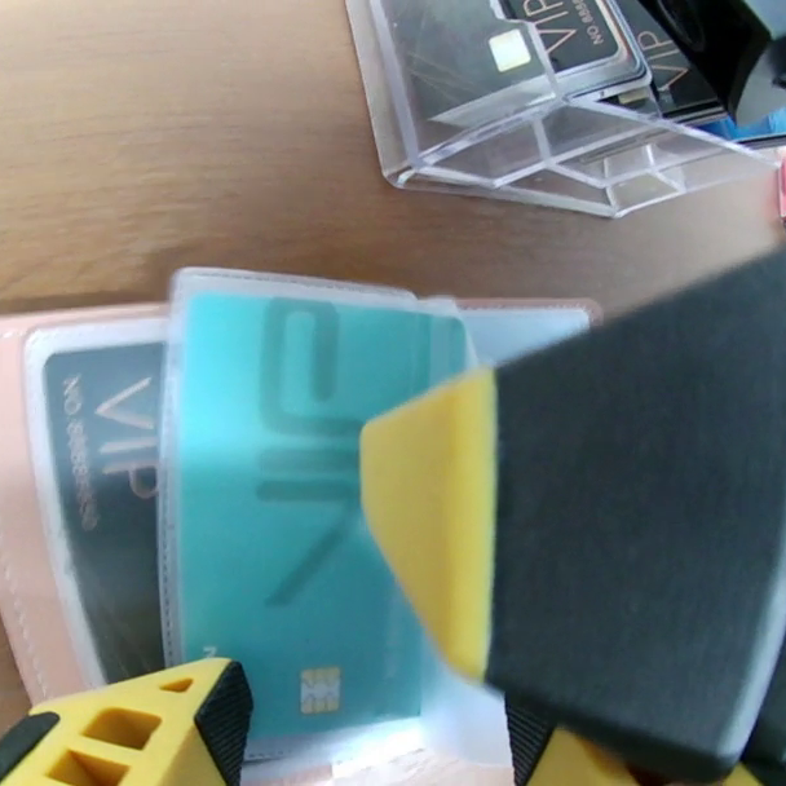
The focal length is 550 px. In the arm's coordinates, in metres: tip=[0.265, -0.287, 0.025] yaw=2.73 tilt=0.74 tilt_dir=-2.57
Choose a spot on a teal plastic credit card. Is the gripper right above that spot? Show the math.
Teal plastic credit card: at (276, 579)
Going straight down, the gripper lands at: (369, 655)
Error right in the image ≈ -0.019 m
Error up in the image ≈ 0.018 m
Image right, in the arm's axes = (cos(yaw), sin(yaw)) = (cos(2.73), sin(2.73)) = (-0.916, 0.400)
Image up, in the arm's axes = (-sin(yaw), cos(yaw)) = (-0.400, -0.916)
Move = error right · image right + error up · image up = -0.019 · (-0.916, 0.400) + 0.018 · (-0.400, -0.916) = (0.010, -0.024) m
Target = tip + move = (0.265, -0.287) + (0.010, -0.024) = (0.275, -0.311) m
Length of the move = √(0.010² + (-0.024)²) = 0.026 m
Lined up (within 0.02 m)? 0.026 ≥ 0.02, so no
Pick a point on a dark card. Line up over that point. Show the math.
Dark card: at (100, 391)
Going straight down, the gripper lands at: (369, 655)
Error right in the image ≈ -0.052 m
Error up in the image ≈ 0.052 m
Image right, in the arm's axes = (cos(yaw), sin(yaw)) = (cos(2.73), sin(2.73)) = (-0.916, 0.400)
Image up, in the arm's axes = (-sin(yaw), cos(yaw)) = (-0.400, -0.916)
Move = error right · image right + error up · image up = -0.052 · (-0.916, 0.400) + 0.052 · (-0.400, -0.916) = (0.027, -0.068) m
Target = tip + move = (0.265, -0.287) + (0.027, -0.068) = (0.292, -0.355) m
Length of the move = √(0.027² + (-0.068)²) = 0.073 m
Already lined up (within 0.02 m)? 0.073 ≥ 0.02, so no
